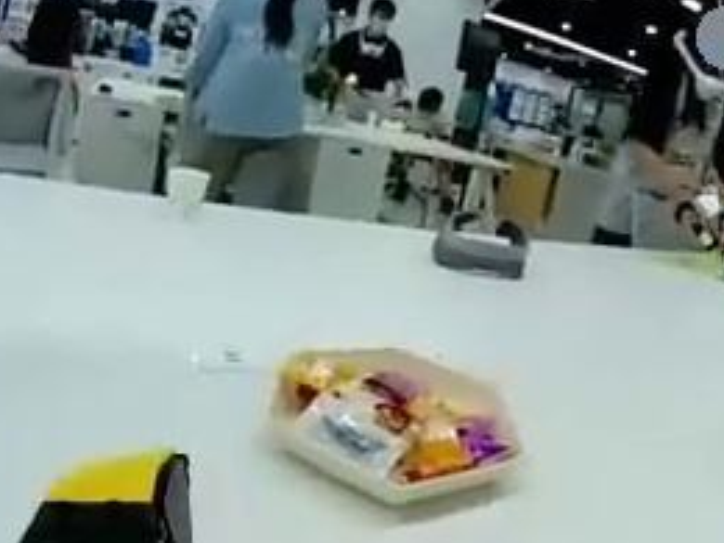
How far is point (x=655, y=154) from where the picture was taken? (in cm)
153.3 centimetres from the camera.
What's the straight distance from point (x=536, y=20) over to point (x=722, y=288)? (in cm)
I get 470.8 centimetres.
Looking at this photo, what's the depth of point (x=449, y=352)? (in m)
It's about 0.671 metres away.
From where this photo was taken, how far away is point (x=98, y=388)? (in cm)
Estimated at 45.8 centimetres.
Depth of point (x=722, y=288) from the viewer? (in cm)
Point (x=722, y=288) sits about 120.8 centimetres away.
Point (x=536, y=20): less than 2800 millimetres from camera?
no
